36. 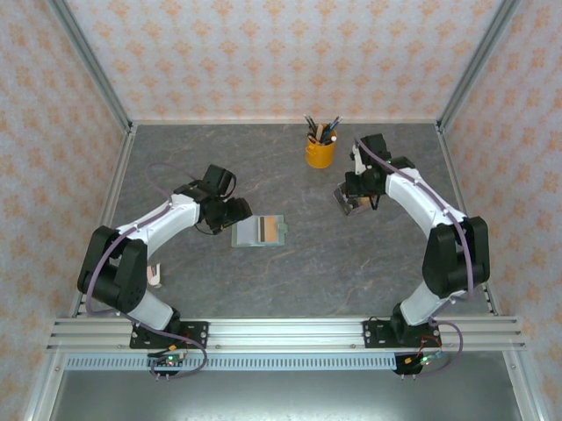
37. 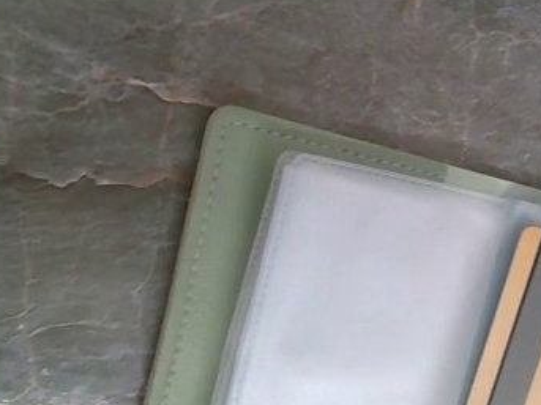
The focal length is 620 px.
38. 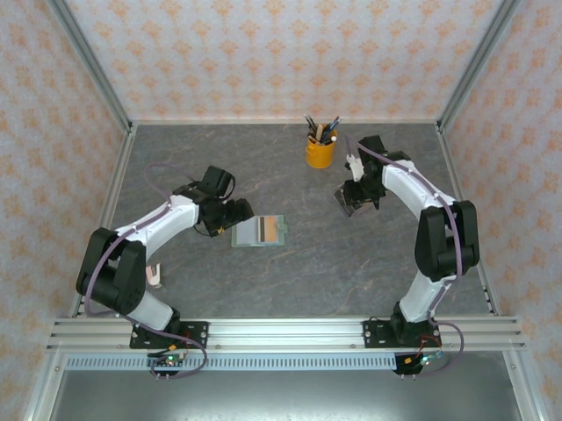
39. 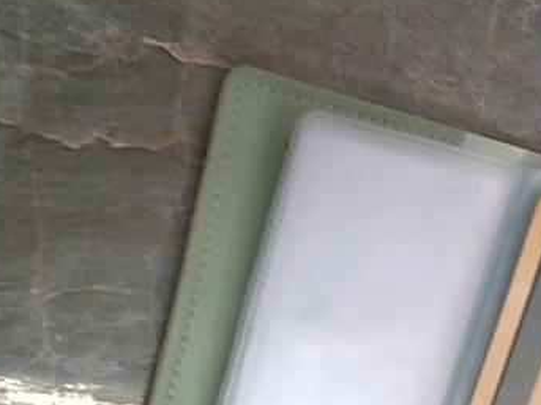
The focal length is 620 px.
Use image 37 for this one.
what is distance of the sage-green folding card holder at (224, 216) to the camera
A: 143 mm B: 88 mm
A
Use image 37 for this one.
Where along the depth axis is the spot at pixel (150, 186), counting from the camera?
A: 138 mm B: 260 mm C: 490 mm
A
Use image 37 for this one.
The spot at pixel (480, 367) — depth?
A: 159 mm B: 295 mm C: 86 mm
A
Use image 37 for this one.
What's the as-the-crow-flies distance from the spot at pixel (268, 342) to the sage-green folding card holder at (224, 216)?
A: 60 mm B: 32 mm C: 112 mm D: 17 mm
B
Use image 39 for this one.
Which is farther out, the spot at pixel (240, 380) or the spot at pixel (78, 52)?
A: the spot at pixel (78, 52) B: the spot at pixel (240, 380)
B
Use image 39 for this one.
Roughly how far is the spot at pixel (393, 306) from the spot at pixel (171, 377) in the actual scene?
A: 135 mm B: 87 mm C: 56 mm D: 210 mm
C
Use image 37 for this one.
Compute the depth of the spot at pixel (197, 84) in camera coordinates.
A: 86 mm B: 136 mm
B
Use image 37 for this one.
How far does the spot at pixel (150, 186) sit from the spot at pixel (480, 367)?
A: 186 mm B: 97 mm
B
